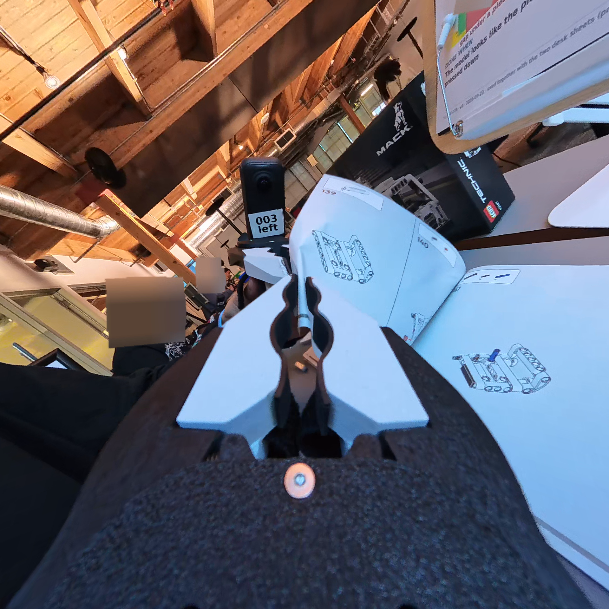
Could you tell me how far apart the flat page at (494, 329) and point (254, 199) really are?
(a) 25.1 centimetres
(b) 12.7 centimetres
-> a
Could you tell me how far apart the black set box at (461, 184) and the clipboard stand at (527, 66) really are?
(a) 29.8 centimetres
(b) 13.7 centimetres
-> b
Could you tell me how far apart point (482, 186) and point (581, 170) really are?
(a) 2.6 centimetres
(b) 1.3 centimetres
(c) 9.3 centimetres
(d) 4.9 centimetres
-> c
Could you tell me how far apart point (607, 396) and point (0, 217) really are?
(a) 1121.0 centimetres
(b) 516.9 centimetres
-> b
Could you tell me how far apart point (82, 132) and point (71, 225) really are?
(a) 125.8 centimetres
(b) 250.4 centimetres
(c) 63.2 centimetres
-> a
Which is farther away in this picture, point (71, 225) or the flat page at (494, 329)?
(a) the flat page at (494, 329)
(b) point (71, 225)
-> b
